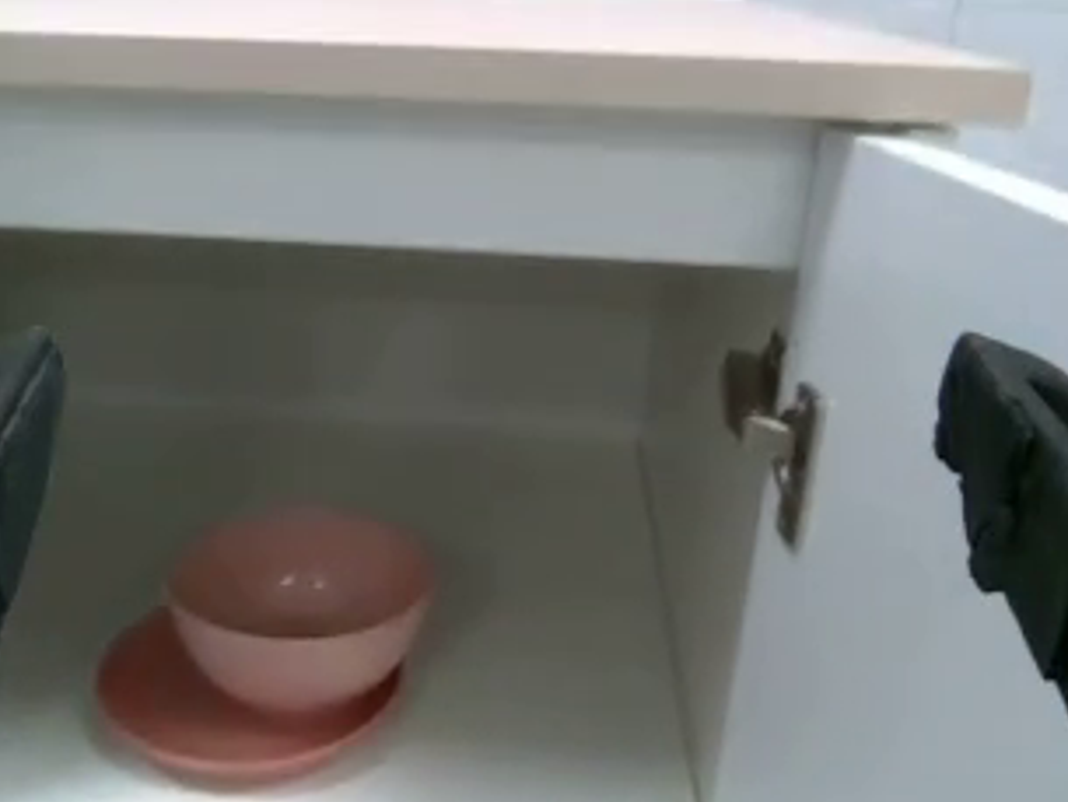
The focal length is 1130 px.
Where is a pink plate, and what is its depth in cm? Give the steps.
Location: (218, 744)
Edges: (98, 674), (359, 741)
Size in pixels = √((359 − 98)² + (741 − 674)²) = 269 px
Real size ≈ 14.4 cm
Distance = focal length × real size / size in pixels = 1130 × 14.4 / 269 = 60.5 cm
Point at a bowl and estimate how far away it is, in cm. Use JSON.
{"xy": [306, 583], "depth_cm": 64.8}
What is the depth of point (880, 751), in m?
0.33
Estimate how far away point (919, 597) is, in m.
0.30
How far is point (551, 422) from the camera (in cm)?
89.4
